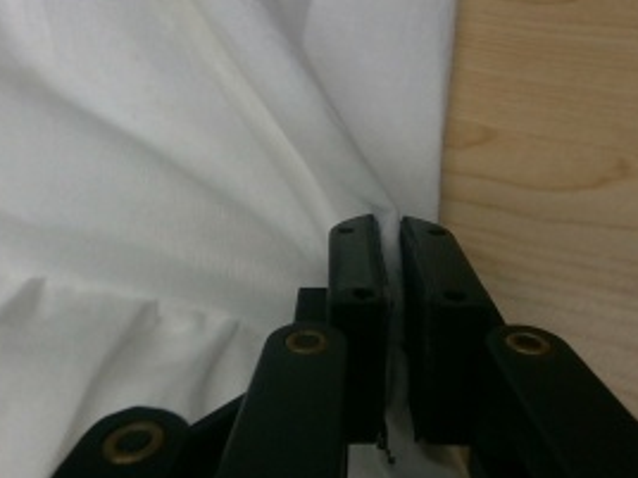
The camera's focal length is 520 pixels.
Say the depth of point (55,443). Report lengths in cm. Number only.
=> 9.7
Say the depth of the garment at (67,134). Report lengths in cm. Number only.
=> 14.3
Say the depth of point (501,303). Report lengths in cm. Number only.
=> 11.2
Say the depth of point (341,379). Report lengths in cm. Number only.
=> 6.3
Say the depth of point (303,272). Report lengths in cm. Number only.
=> 10.7
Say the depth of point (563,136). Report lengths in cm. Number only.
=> 13.0
